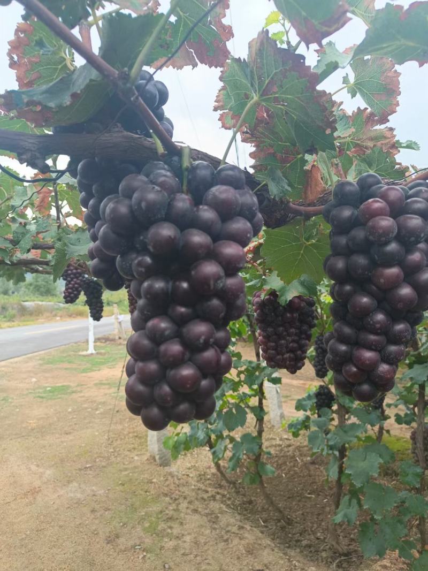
- Measure how far the green leaf at [38, 55] and point [415, 22] are from each other. Answer in mm. No need to be exact. Reply in plain English.
- My estimate is 360 mm.
- i need the depth for point [396, 208]
Answer in mm. No need to be exact. Reply in plain English.
- The depth is 544 mm.
- Does point [197, 348] or the green leaf at [38, 55] sit farther from the camera? Reply in plain English.
- The green leaf at [38, 55] is more distant.
- Depth reading at the leaf with holes at [275, 101]? Answer in mm. No need to be exact. Reply in plain English.
- Roughly 577 mm from the viewpoint.
- Find the distance between the grape bunch at [173, 275] and the camera. Answer in mm. No need to be exact. Reply in plain English.
- About 490 mm from the camera.
- From the camera's point of view, is point [347, 289] more than 300 mm away? (yes/no)
- yes
- Quick one: depth of point [415, 22]? Answer in mm. No need to be exact. Reply in plain English.
- It's roughly 543 mm from the lens.
